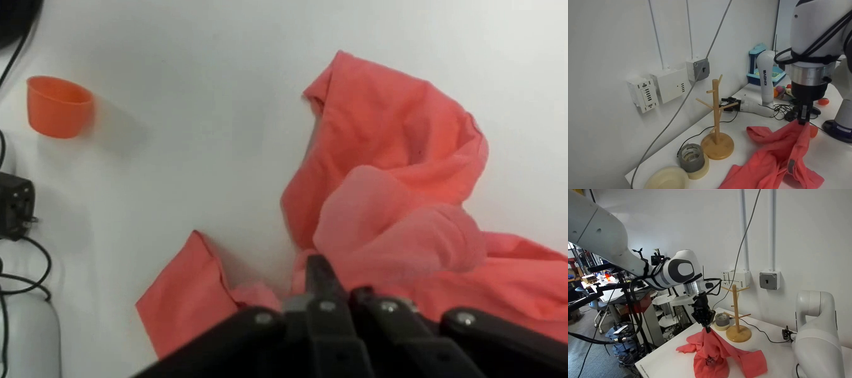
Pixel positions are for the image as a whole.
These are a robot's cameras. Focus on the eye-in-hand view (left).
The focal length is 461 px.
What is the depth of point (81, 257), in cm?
50.3
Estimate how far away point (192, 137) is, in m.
0.437
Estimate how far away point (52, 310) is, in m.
0.529
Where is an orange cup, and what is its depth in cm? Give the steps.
Position in the image: (59, 110)
Edge pixels: (26, 107), (95, 107)
Size in the image = 95 − 26 = 69 px
True size ≈ 6.2 cm
Distance = focal length × true size ÷ size in the image = 461 × 6.2 ÷ 69 = 41.4 cm
